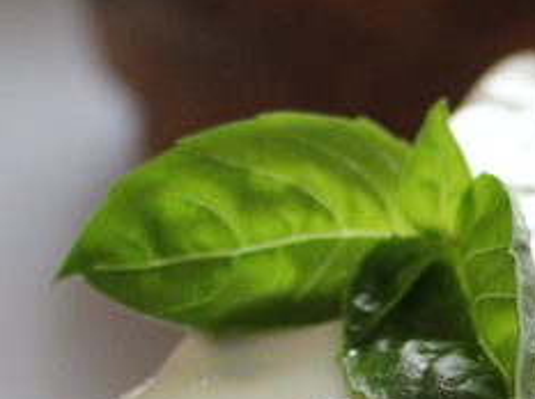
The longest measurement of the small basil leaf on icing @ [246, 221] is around 4 centimeters.
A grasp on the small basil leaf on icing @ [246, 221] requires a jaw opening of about 2 centimeters.
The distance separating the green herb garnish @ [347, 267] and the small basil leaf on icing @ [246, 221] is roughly 1 centimeter.
